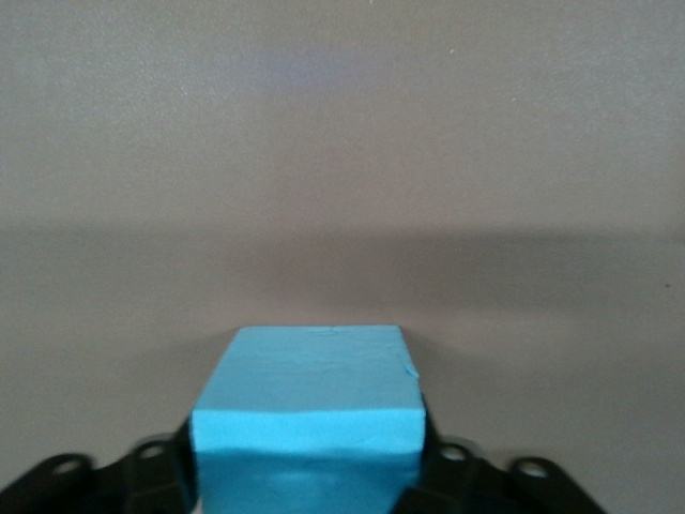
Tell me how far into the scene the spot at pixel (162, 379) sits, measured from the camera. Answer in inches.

Around 6.6 in.

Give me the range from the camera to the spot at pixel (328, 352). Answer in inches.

5.5 in or so.

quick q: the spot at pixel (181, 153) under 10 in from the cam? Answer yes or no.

yes

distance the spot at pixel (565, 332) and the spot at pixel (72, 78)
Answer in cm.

~20.6 cm

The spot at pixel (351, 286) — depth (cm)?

Depth: 15.9 cm.

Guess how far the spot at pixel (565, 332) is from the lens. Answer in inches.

About 6.4 in.

